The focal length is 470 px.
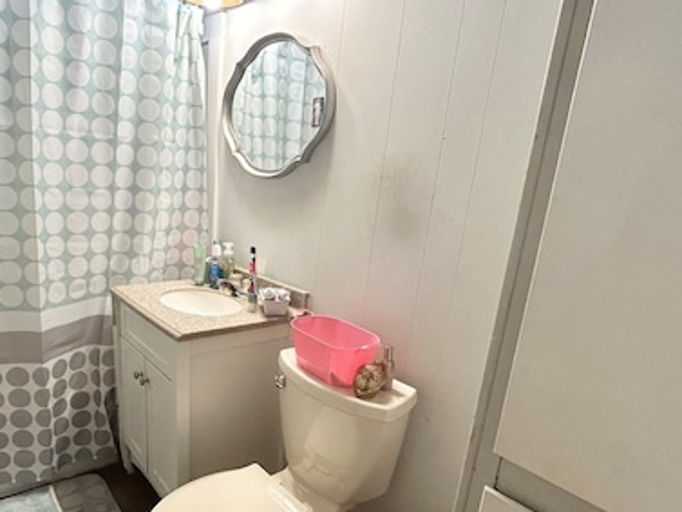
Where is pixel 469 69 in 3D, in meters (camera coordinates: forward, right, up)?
(1.21, 0.29, 0.43)

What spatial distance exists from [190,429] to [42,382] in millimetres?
727

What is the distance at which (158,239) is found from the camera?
6.25 ft

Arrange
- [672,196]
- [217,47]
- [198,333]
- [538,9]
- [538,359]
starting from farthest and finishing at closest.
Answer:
[217,47] → [198,333] → [538,9] → [538,359] → [672,196]

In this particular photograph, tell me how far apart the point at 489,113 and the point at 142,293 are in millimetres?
1280

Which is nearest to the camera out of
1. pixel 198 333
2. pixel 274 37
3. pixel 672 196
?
pixel 672 196

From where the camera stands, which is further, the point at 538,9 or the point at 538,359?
the point at 538,9

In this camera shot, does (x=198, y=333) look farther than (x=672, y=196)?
Yes

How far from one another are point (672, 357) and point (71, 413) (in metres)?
1.98

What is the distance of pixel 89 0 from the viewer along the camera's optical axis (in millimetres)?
1623

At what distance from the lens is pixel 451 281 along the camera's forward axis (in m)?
1.25

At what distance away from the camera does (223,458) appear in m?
1.52

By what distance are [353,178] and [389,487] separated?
95cm

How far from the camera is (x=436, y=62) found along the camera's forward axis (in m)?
1.27

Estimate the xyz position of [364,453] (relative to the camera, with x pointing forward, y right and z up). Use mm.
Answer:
(1189, 55, -517)

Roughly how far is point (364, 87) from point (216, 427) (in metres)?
1.15

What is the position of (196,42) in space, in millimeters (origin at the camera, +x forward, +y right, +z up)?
(1913, -596, 846)

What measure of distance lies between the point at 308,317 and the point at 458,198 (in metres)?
0.56

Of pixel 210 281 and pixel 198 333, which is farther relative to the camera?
pixel 210 281

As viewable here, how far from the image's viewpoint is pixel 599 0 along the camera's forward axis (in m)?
0.61

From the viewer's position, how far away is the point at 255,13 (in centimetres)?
177

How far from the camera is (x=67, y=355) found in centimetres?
172

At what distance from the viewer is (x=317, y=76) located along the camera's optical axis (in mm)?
1524
